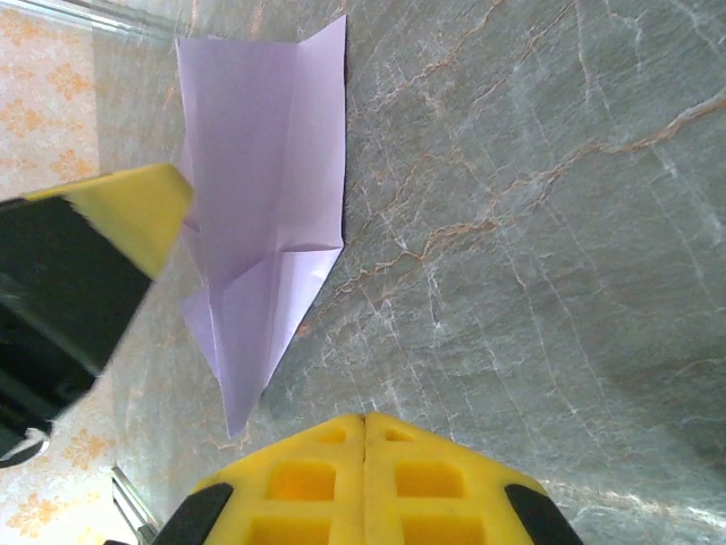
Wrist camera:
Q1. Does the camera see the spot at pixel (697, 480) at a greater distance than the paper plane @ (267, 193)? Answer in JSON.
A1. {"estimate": false}

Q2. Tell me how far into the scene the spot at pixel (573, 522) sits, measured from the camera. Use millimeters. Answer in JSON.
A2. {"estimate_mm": 112}

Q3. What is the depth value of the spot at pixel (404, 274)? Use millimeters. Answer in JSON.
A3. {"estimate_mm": 157}

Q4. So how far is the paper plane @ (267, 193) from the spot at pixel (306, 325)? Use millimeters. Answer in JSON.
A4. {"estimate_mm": 66}

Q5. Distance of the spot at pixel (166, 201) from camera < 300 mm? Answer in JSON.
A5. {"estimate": true}

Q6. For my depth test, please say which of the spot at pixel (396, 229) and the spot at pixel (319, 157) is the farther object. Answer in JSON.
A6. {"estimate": "spot at pixel (319, 157)"}

